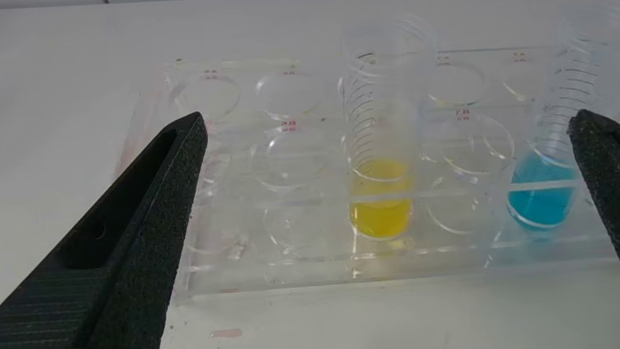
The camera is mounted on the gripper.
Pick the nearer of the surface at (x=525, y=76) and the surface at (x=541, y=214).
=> The surface at (x=541, y=214)
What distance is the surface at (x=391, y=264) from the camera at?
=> 23.4 centimeters
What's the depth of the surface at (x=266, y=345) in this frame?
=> 21.7 centimeters
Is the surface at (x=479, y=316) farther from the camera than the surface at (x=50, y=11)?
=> No
